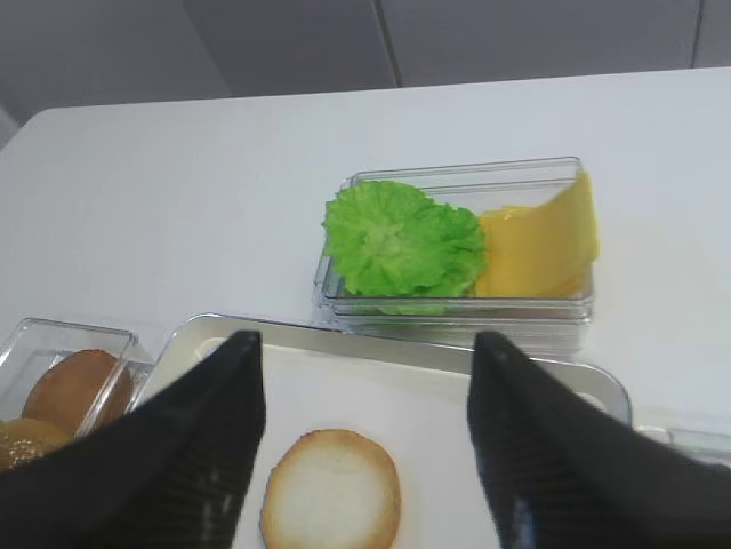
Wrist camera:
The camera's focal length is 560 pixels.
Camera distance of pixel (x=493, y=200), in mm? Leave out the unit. 488
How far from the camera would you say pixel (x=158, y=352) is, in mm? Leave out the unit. 516
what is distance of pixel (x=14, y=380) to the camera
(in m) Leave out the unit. 0.537
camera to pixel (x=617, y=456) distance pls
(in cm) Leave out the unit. 7.0
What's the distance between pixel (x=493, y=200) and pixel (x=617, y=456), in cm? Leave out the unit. 43.2
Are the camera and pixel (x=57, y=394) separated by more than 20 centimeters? Yes
